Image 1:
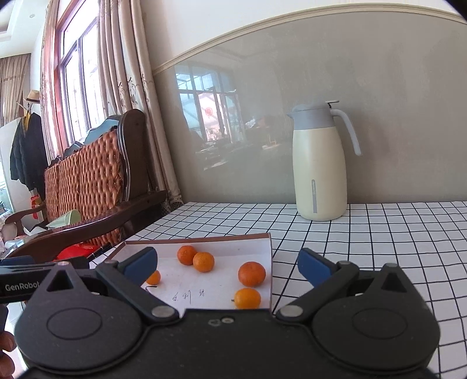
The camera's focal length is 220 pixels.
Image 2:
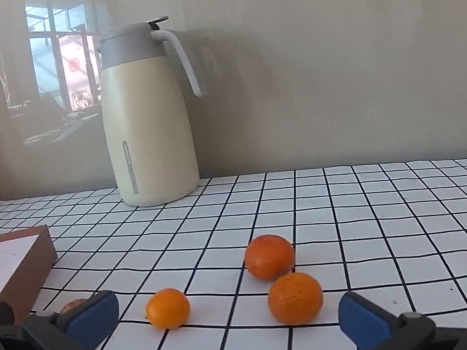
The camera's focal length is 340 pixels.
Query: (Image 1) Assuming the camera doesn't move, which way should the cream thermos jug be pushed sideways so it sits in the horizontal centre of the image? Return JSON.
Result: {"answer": "left"}
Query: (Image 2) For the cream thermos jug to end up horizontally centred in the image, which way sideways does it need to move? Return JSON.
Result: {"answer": "right"}
